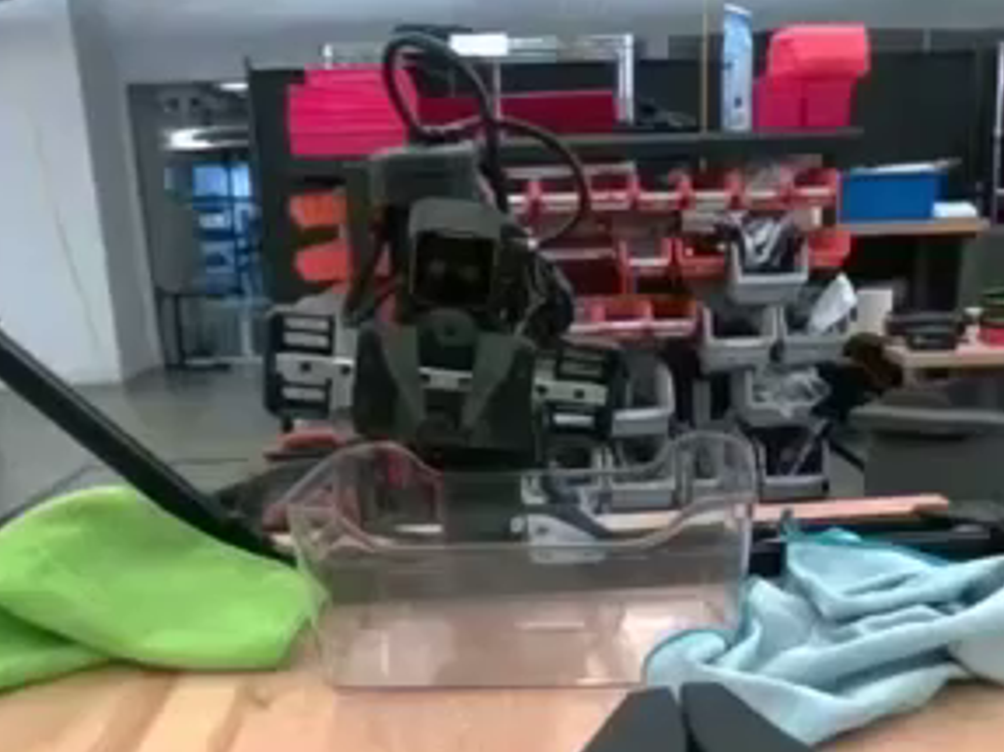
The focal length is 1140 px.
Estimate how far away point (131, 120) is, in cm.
556.0
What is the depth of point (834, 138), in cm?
227.3
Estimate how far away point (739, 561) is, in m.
0.591
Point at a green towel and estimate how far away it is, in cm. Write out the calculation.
Pixel: (103, 582)
Opposite edges: (85, 490), (107, 660)
Size in the image = √((107 − 85)² + (660 − 490)²) = 171 px
Physical size ≈ 10.6 cm
Distance from the camera = focal length × physical size ÷ size in the image = 1140 × 10.6 ÷ 171 = 70.7 cm
